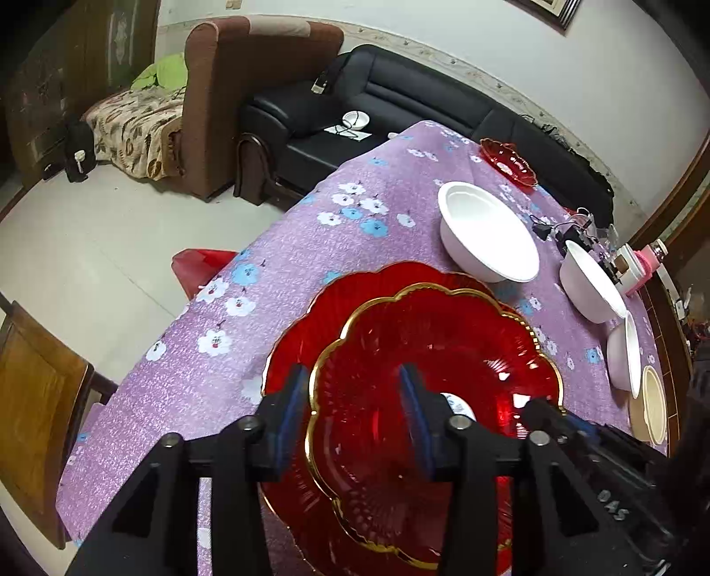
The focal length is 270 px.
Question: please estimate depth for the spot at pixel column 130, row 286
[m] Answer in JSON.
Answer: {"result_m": 0.868}

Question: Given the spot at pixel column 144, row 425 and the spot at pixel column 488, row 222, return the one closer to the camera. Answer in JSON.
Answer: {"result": "spot at pixel column 144, row 425"}

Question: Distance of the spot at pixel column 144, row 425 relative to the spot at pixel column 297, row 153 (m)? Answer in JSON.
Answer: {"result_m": 1.101}

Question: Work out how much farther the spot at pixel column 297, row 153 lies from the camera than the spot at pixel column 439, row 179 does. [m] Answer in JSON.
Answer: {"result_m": 0.625}

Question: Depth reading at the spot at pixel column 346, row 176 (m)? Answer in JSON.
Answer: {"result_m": 0.285}

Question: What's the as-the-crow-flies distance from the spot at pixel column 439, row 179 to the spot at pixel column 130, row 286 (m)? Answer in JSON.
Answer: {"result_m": 1.196}

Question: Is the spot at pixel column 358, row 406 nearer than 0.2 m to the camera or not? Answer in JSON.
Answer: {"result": true}

